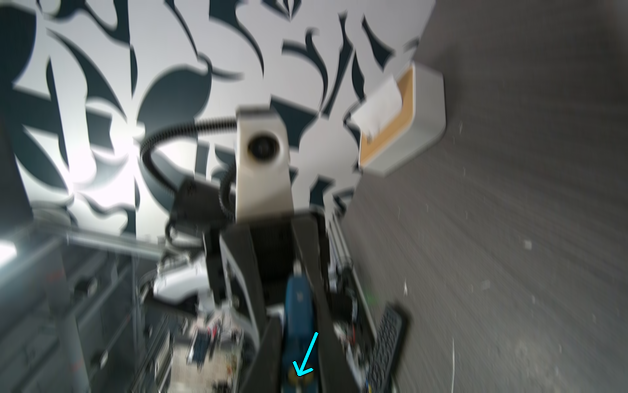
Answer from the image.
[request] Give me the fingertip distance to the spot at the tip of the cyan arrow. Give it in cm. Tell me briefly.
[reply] Around 2.5 cm to the spot at the tip of the cyan arrow.
